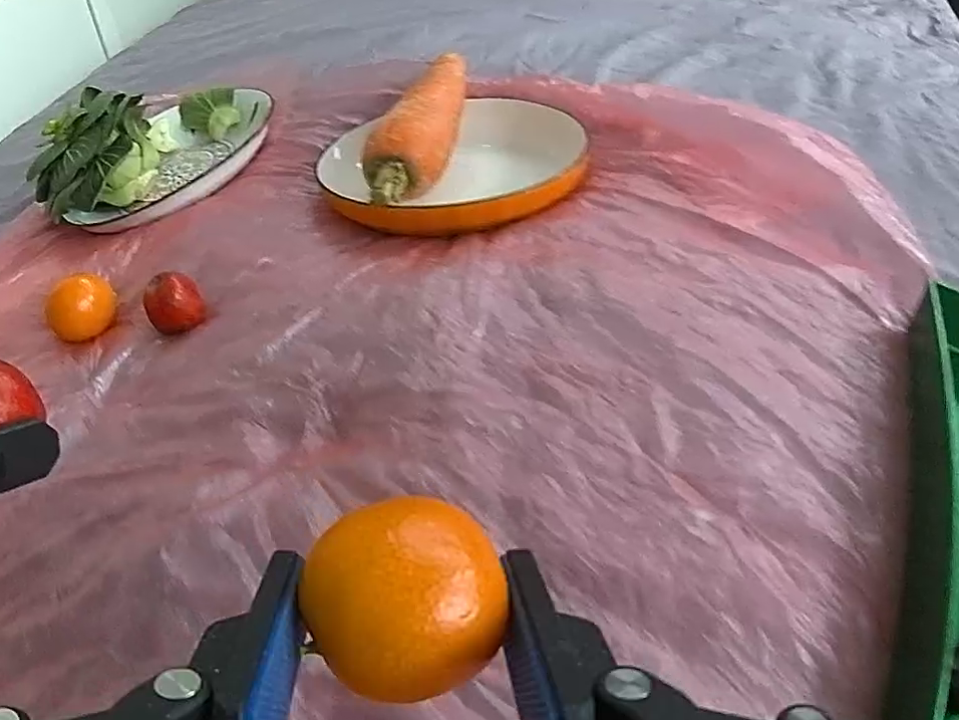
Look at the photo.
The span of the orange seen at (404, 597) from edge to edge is 4 cm.
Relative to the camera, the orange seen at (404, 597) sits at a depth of 10 cm.
